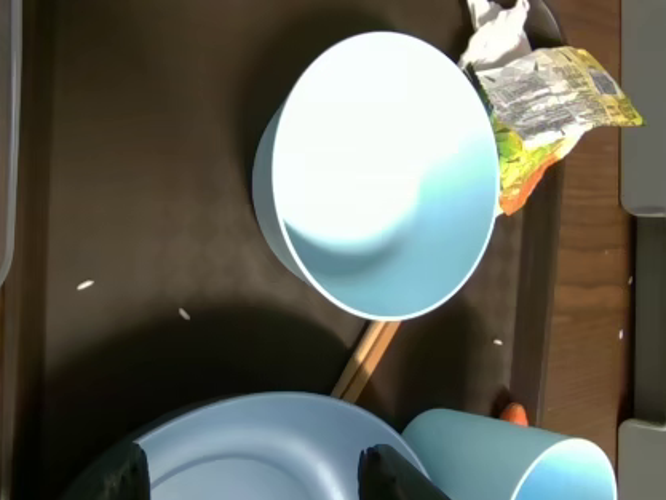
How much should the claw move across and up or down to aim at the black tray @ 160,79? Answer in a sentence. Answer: You'd go 4 cm left and 6 cm up.
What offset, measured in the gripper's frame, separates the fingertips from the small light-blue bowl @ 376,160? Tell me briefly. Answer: About 6 cm right, 2 cm up and 19 cm forward.
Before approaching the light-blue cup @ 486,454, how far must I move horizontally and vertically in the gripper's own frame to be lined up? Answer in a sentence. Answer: Aligning the claw with the light-blue cup @ 486,454 in the gripper's frame takes 11 cm right and 10 cm down.
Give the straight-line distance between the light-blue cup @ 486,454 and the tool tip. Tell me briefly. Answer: About 18 cm straight-line.
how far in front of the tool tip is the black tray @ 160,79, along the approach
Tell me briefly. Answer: 17 cm in the pointing direction.
